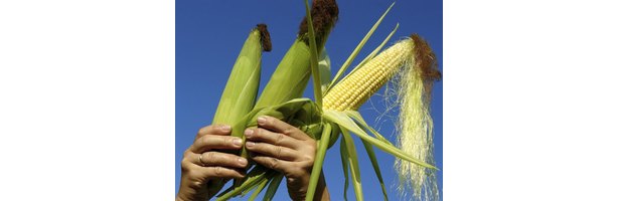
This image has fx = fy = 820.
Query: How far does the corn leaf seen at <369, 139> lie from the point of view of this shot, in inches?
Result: ~46.4 in.
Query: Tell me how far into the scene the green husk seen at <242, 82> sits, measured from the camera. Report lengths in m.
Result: ~1.200 m.
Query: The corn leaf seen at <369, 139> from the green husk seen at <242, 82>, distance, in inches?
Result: ~8.0 in.
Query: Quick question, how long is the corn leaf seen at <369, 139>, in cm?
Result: ~18.6 cm.
